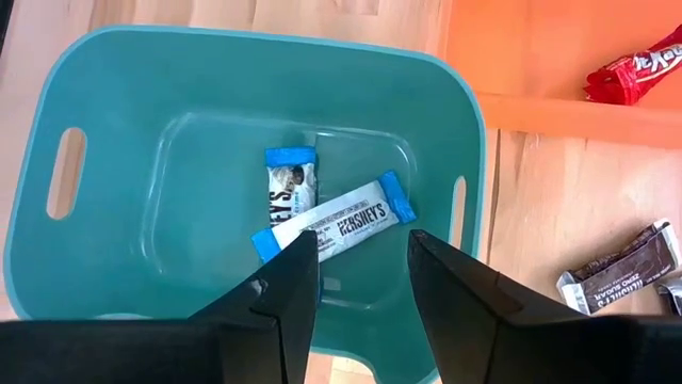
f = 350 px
> Tell me where the red candy is, measured from the fingertips: x, y, z in m, camera axes x right, y up, z forward.
0.148, 0.079, 0.084
